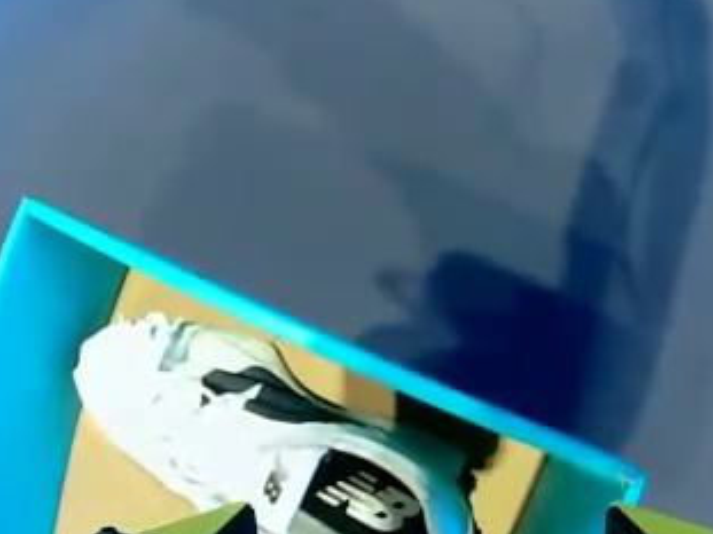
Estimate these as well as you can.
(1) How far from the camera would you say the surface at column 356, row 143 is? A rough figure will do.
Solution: 0.38 m
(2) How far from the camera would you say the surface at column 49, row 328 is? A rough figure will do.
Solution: 0.30 m
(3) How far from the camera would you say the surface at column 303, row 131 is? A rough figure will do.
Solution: 0.39 m
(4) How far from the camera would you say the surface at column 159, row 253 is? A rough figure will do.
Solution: 0.38 m
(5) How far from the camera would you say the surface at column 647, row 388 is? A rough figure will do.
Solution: 0.31 m
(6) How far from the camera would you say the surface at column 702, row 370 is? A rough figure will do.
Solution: 0.30 m
